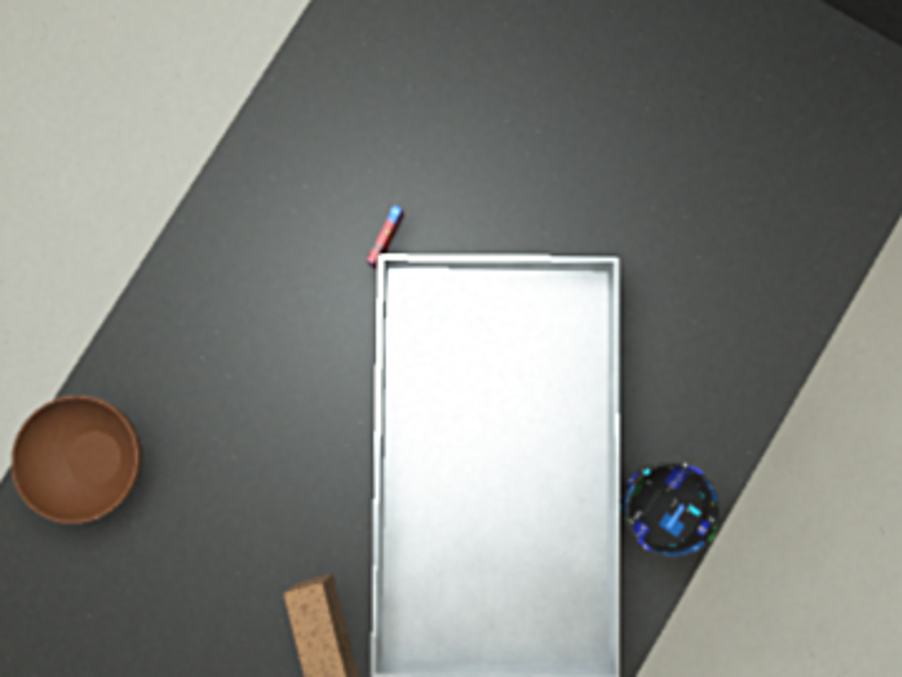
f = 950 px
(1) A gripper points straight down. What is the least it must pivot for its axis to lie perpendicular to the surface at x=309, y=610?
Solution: 0 deg
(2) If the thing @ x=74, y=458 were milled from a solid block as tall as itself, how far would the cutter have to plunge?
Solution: 4.0 cm
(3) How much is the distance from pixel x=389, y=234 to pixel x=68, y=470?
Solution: 34.1 cm
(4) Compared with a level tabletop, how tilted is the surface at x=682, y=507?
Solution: 0 deg
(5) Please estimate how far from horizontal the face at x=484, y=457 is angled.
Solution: 0 deg
